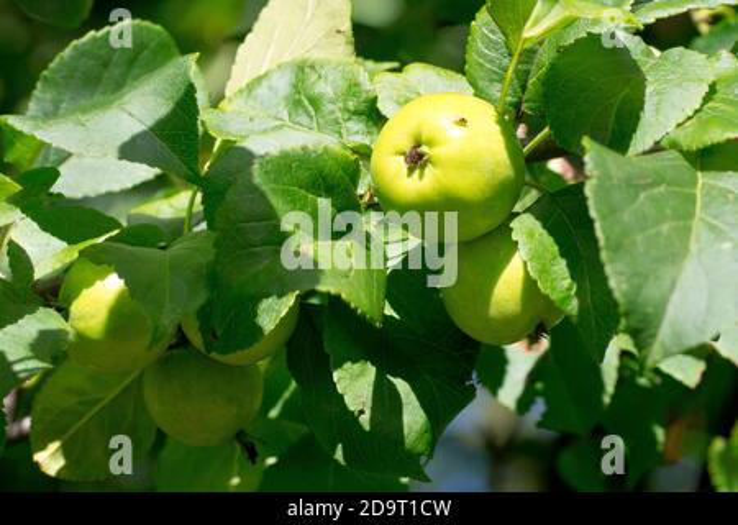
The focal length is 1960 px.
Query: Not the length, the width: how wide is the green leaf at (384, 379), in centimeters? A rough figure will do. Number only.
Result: 6
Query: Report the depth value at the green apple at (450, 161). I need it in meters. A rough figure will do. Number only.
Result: 0.68
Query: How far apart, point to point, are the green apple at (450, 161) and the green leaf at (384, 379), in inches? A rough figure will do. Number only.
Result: 4
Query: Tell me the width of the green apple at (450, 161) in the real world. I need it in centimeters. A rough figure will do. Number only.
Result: 5
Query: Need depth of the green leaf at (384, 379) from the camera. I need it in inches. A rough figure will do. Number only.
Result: 28
